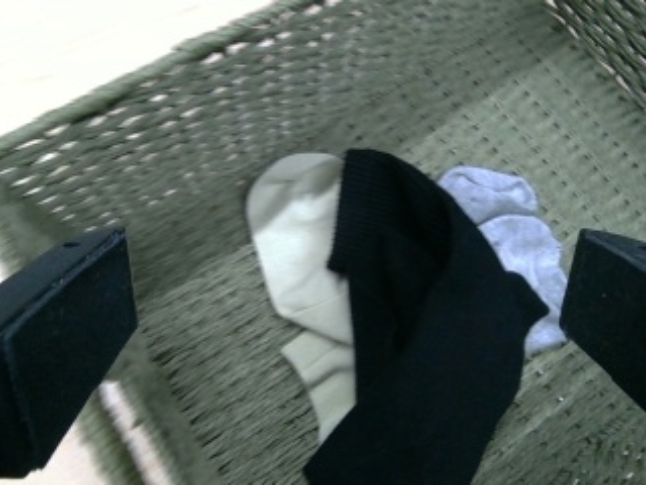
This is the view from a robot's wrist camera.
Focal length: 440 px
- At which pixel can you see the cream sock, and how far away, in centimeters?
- (299,243), 26.7 cm
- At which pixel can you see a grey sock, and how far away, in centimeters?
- (511,237), 25.3 cm
